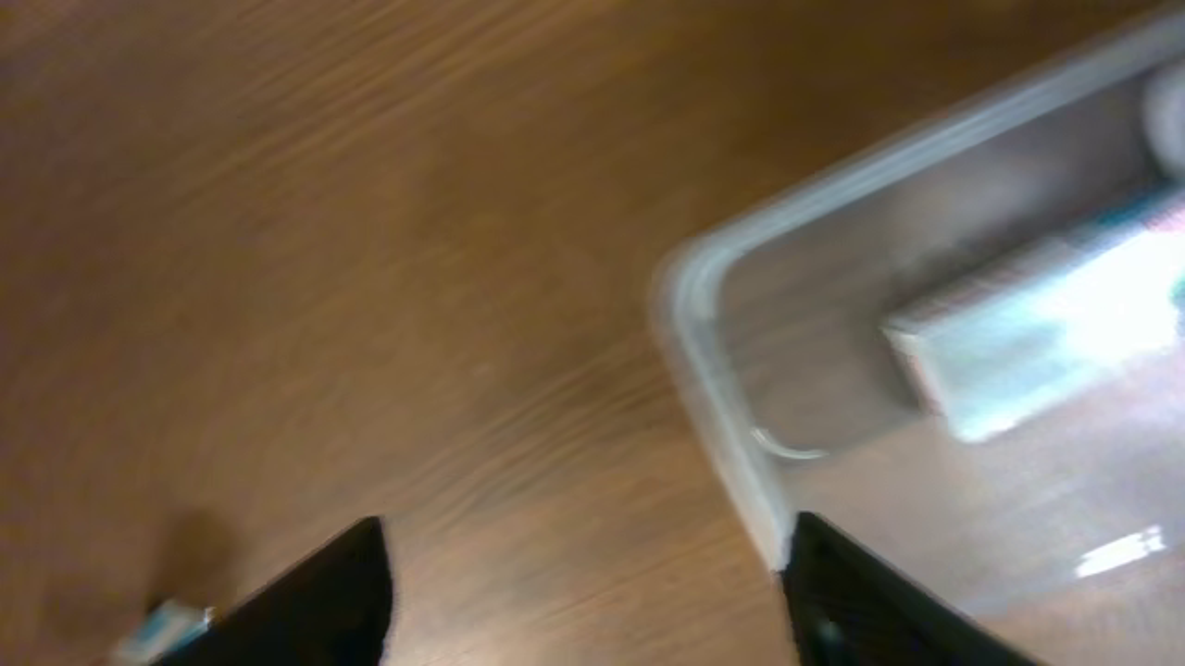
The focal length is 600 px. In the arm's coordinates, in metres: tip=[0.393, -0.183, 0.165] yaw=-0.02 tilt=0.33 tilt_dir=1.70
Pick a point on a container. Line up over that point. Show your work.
Container: pixel (1026, 520)
Spot straight below the gripper: (611, 360)
Error right in the image ≈ 0.191 m
Error up in the image ≈ -0.071 m
Image right, in the arm's axes = (cos(yaw), sin(yaw)) = (cos(-0.02), sin(-0.02)) = (1.000, -0.020)
Image up, in the arm's axes = (-sin(yaw), cos(yaw)) = (0.020, 1.000)
Move = error right × image right + error up × image up = 0.191 × (1.000, -0.020) + (-0.071) × (0.020, 1.000) = (0.190, -0.075) m
Target = tip + move = (0.393, -0.183) + (0.190, -0.075) = (0.583, -0.258) m
Length of the move = √(0.190² + (-0.075)²) = 0.204 m
Lined up already (within 0.02 m)? 0.204 ≥ 0.02, so no
